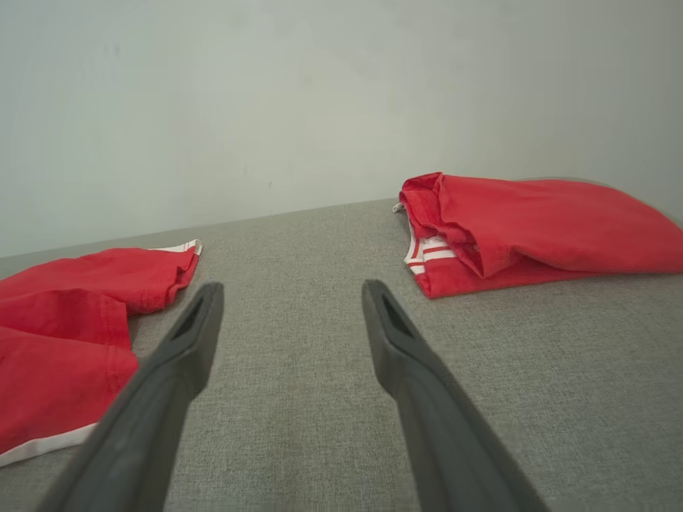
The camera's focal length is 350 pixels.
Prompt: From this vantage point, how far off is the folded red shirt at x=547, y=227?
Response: Approx. 270 mm.

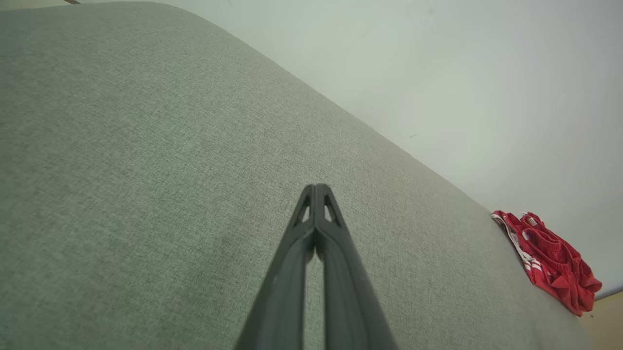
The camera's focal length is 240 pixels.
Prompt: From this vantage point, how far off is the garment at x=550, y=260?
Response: Approx. 394 mm.

